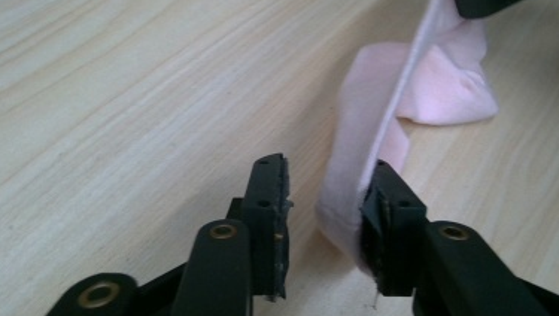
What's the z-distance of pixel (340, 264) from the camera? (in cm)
about 12.7 cm
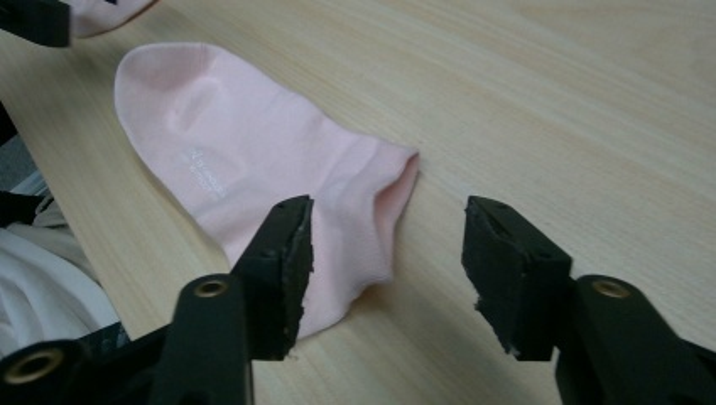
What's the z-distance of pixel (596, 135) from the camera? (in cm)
about 14.9 cm
